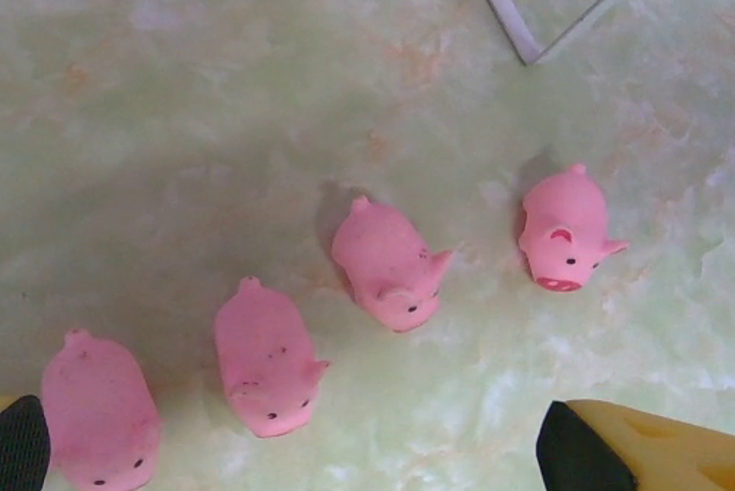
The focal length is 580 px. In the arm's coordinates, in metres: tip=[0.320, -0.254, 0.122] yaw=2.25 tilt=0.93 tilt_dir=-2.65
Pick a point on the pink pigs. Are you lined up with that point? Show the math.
Pink pigs: at (267, 365)
Where the gripper would land if lowered vertically: (218, 419)
Gap right in the picture ≈ 0.011 m
Gap up in the picture ≈ 0.015 m
Picture right, in the arm's axes = (cos(yaw), sin(yaw)) = (cos(2.25), sin(2.25)) = (-0.628, 0.778)
Picture up, in the arm's axes = (-sin(yaw), cos(yaw)) = (-0.778, -0.628)
Move = gap right · picture right + gap up · picture up = 0.011 · (-0.628, 0.778) + 0.015 · (-0.778, -0.628) = (-0.019, -0.001) m
Target = tip + move = (0.320, -0.254) + (-0.019, -0.001) = (0.301, -0.255) m
Length of the move = √((-0.019)² + (-0.001)²) = 0.019 m
Lined up (within 0.02 m)? 0.019 < 0.02, so yes
